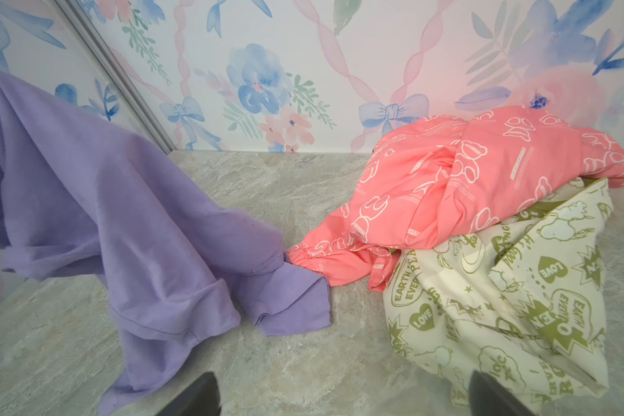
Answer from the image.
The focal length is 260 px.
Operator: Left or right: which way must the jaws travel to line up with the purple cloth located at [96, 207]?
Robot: left
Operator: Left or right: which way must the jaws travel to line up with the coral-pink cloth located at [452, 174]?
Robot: right
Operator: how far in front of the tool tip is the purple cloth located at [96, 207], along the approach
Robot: 0.161 m ahead.
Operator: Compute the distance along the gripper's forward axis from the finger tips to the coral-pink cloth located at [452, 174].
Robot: Close to 0.222 m.
